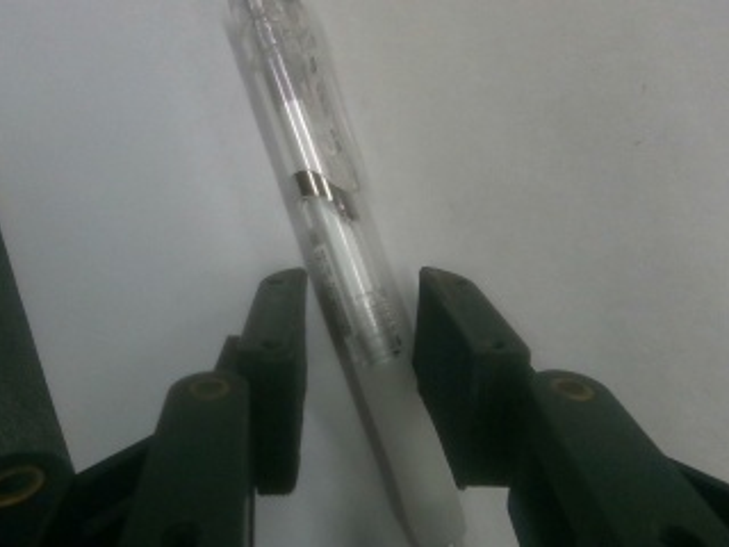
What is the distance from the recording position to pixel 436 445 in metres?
0.12

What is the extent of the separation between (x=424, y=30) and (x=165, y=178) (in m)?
0.07

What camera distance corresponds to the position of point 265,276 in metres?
0.11

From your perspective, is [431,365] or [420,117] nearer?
[431,365]

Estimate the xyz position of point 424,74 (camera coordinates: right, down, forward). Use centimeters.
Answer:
(1.4, -4.8, 12.2)

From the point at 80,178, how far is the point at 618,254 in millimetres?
128

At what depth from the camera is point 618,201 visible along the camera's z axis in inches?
4.91

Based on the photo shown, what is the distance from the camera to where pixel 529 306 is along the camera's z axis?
0.393ft

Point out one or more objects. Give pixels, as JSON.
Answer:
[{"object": "clear glossy plastic pen", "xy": [326, 215]}]

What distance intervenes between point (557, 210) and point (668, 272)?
0.03 m

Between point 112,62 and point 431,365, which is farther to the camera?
point 112,62

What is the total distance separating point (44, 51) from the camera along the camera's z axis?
0.363 ft

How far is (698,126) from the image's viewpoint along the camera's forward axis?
0.13m

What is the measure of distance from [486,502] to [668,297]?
0.07 metres

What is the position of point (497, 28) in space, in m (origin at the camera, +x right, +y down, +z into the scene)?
(0.032, -0.060, 0.125)

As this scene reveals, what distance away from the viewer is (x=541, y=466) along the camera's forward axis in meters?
0.06

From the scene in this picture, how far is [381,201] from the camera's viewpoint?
11.8cm
